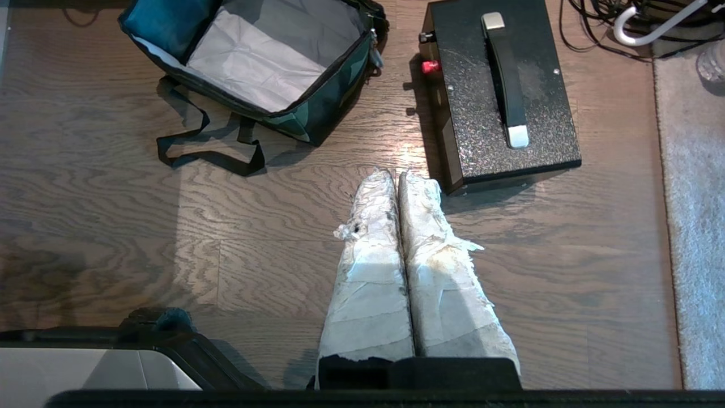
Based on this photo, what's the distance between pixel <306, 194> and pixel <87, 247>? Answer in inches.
15.4 inches
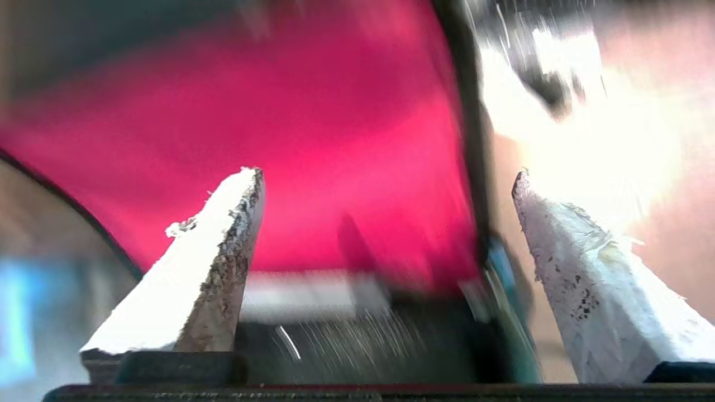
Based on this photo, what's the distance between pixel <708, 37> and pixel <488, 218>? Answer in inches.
8.6 inches
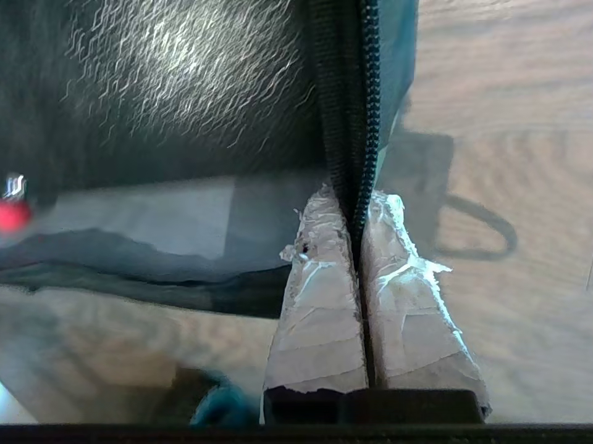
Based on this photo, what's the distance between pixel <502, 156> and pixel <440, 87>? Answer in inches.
2.2 inches
